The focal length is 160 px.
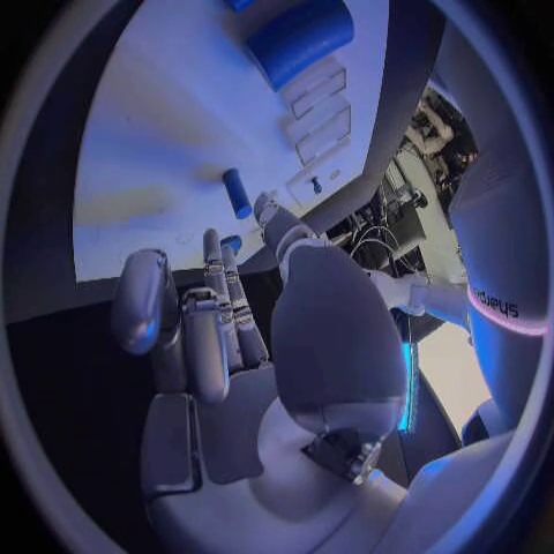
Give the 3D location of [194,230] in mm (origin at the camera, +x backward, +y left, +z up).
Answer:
(-193, 109, 50)

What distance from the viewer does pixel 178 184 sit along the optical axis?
0.120 metres

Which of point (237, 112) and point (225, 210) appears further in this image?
point (225, 210)

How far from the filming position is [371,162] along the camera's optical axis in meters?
0.276

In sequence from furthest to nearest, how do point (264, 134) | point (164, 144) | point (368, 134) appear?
point (368, 134), point (264, 134), point (164, 144)

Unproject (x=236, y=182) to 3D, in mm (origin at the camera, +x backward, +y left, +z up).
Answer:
(-134, 36, 70)

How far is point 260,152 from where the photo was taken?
0.144m

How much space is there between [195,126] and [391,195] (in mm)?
1742

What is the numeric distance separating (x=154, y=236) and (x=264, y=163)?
0.149 metres

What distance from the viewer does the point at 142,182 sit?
3.68 inches

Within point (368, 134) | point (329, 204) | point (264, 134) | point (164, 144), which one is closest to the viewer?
point (164, 144)

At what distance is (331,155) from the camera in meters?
0.192

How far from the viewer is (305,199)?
0.288 meters

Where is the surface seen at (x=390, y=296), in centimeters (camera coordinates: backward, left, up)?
(-39.0, -35.4, -4.9)

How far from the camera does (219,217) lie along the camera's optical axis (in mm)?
203

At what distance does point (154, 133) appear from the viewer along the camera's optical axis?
2.77 inches

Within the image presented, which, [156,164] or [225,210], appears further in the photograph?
[225,210]

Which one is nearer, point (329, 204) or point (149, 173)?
point (149, 173)

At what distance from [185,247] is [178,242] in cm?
1.9

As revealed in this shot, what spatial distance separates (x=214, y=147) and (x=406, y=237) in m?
1.713

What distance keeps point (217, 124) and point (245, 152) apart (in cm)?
4.3

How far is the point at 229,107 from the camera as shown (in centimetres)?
8.8

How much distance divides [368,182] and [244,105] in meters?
0.456
